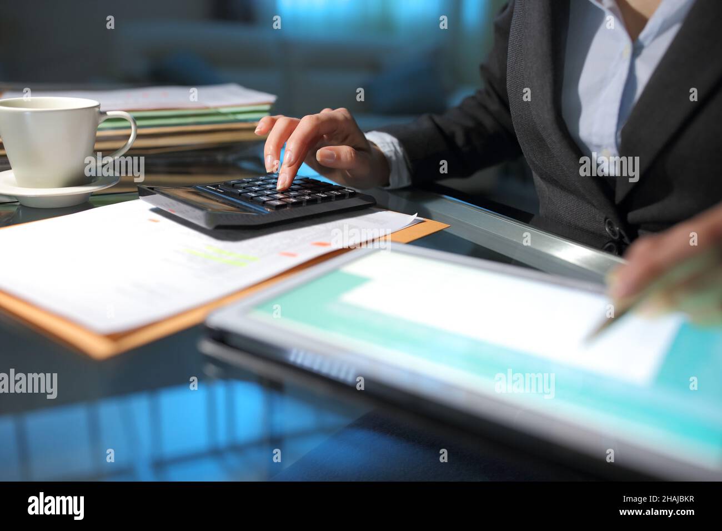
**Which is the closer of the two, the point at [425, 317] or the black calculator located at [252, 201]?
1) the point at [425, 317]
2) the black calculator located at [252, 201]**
1

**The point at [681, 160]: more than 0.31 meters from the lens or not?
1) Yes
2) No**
1

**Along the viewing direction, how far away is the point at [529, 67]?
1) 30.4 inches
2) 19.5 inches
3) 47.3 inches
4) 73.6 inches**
1

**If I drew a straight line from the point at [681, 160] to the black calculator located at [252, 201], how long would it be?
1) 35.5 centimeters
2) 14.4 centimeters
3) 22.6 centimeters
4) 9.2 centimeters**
1

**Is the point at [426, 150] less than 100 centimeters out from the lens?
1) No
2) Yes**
2

